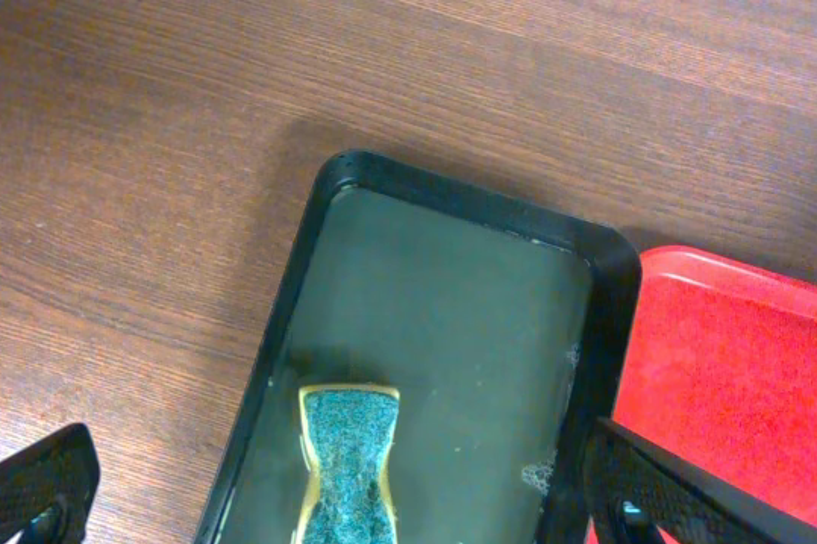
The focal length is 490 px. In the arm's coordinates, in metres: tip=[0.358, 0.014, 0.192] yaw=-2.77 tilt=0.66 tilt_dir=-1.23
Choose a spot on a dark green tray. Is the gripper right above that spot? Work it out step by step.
Dark green tray: at (464, 303)
Where the gripper would land: (331, 402)
Error right in the picture ≈ 0.081 m
Error up in the picture ≈ 0.059 m
Picture right, in the arm's axes = (cos(yaw), sin(yaw)) = (cos(-2.77), sin(-2.77)) = (-0.932, -0.363)
Picture up, in the arm's axes = (-sin(yaw), cos(yaw)) = (0.363, -0.932)
Move = error right * picture right + error up * picture up = 0.081 * (-0.932, -0.363) + 0.059 * (0.363, -0.932) = (-0.054, -0.084) m
Target = tip + move = (0.358, 0.014) + (-0.054, -0.084) = (0.304, -0.070) m
Length of the move = sqrt((-0.054)^2 + (-0.084)^2) = 0.100 m
Lined up (within 0.02 m)? 0.100 >= 0.02, so no
